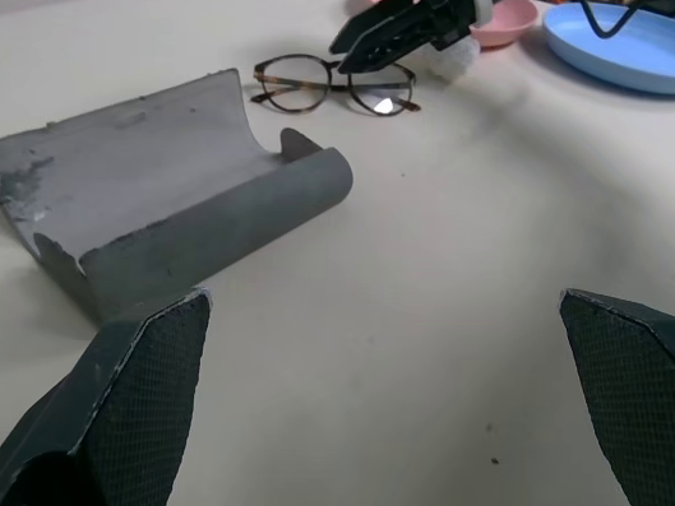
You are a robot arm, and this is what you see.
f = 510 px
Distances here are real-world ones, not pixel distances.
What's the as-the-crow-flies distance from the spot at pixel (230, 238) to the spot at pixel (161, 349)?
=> 0.17m
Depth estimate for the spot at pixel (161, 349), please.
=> 0.08m
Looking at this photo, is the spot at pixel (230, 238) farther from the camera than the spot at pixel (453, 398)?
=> Yep
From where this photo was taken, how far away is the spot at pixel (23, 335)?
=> 0.21m
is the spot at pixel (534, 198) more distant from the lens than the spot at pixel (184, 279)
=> Yep
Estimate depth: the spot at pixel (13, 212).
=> 0.25m
